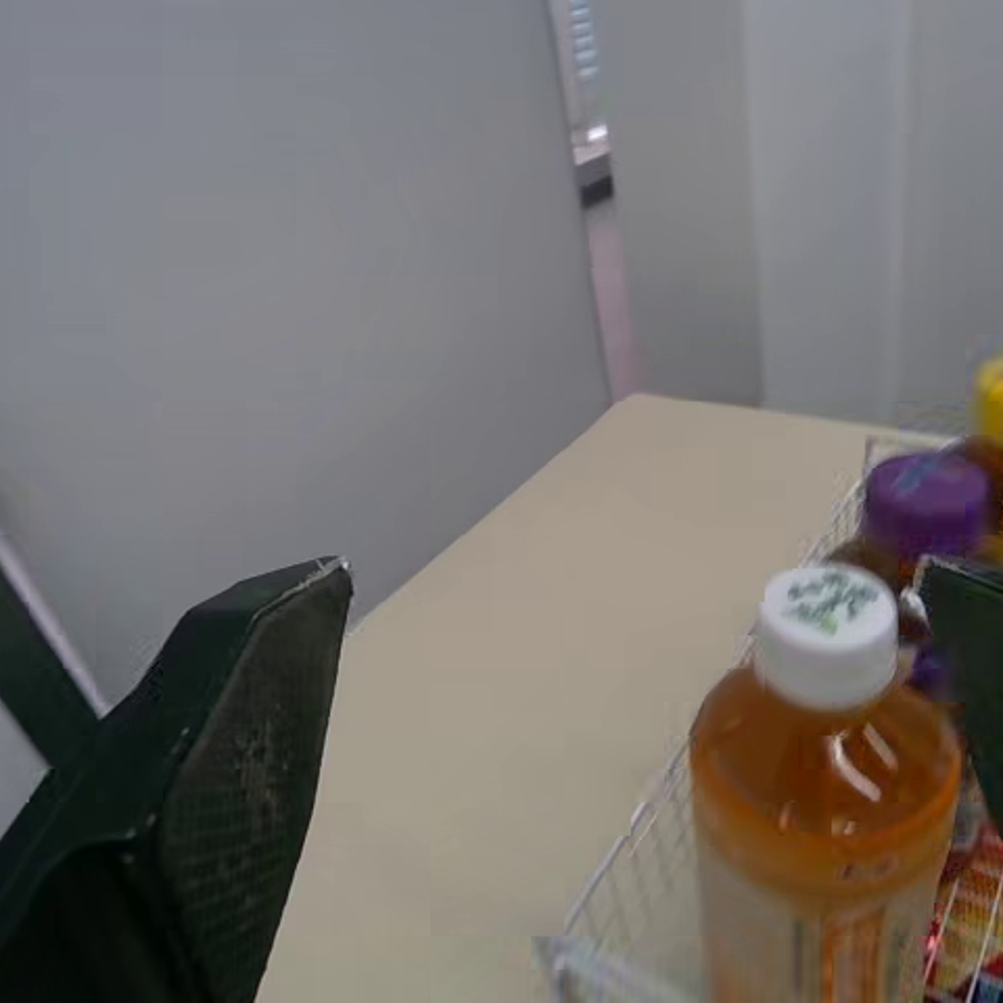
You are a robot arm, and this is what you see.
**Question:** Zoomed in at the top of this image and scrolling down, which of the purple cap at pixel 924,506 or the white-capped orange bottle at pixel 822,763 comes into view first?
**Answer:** the purple cap

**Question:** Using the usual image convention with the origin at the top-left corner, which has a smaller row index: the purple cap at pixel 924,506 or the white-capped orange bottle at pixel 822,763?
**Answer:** the purple cap

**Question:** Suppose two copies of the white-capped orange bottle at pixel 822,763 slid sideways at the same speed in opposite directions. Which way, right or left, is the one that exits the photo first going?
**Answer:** right

